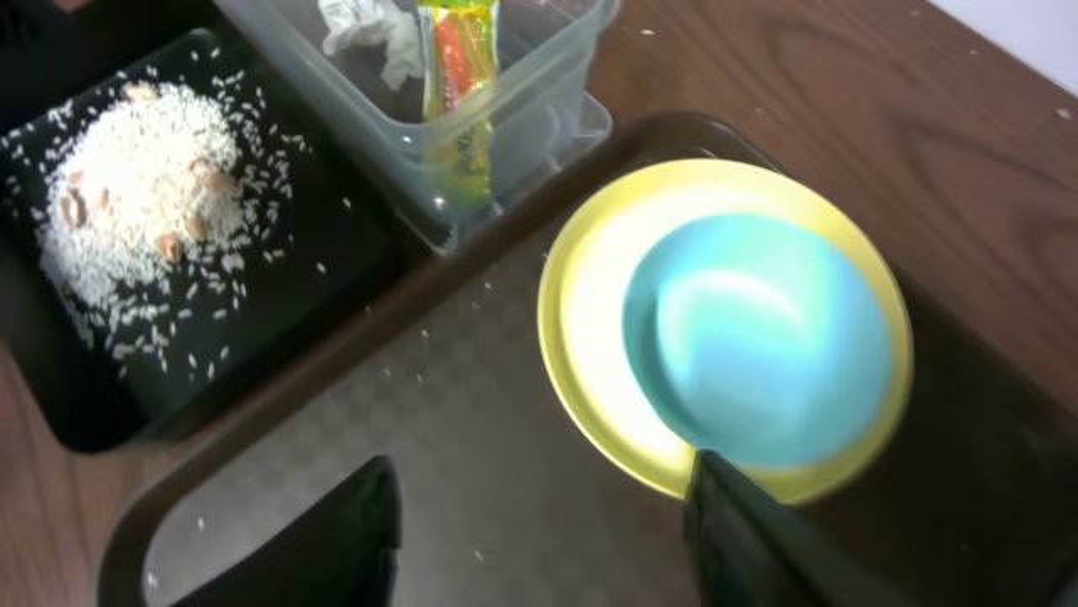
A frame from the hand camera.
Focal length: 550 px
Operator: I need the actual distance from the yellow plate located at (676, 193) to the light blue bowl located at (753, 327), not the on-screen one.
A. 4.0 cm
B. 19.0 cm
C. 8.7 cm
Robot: C
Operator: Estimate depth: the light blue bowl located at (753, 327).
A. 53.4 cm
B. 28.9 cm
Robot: B
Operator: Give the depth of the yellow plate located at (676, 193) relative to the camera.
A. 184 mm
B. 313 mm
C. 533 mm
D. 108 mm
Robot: B
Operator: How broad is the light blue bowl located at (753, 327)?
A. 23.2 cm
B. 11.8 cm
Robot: B
